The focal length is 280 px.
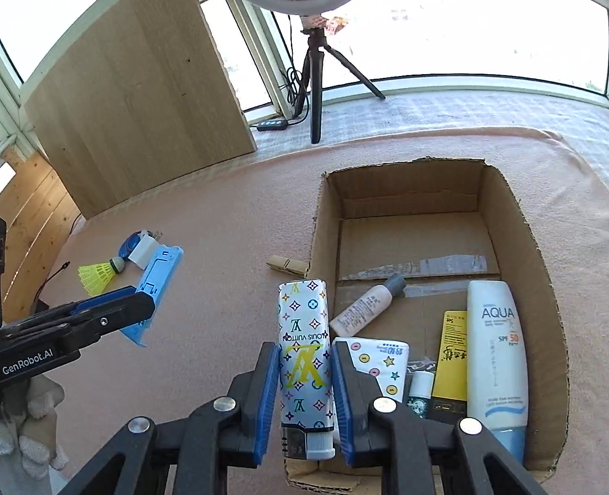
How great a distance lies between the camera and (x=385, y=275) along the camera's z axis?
0.804ft

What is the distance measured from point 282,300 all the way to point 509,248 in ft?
0.647

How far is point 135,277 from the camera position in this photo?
0.371 m

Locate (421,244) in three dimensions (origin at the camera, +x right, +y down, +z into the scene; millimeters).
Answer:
(111, -4, 254)

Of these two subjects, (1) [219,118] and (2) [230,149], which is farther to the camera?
(2) [230,149]

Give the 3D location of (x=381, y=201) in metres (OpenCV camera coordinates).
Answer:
(0.078, -0.047, 0.278)

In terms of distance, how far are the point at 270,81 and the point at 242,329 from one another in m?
0.448

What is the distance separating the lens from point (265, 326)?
10.04 inches

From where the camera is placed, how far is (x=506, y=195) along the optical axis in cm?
19.6

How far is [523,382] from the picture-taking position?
5.05 inches

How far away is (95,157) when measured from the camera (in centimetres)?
49.8

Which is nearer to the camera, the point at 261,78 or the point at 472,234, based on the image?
the point at 472,234

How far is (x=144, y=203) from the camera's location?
519mm

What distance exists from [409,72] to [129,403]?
72.9 cm

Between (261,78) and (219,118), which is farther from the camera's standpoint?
(261,78)

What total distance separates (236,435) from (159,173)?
1.907 feet

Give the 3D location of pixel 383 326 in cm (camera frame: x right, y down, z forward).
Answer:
(6.4, 6.3, 21.8)

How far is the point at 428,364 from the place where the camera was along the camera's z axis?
186 millimetres

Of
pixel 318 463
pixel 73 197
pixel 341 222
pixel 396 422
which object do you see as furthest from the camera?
pixel 73 197

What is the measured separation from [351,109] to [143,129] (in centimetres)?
40.2

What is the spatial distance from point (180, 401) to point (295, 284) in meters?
0.201

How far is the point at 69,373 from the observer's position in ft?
0.978

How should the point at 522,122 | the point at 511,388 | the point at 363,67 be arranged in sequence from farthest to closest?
1. the point at 363,67
2. the point at 522,122
3. the point at 511,388
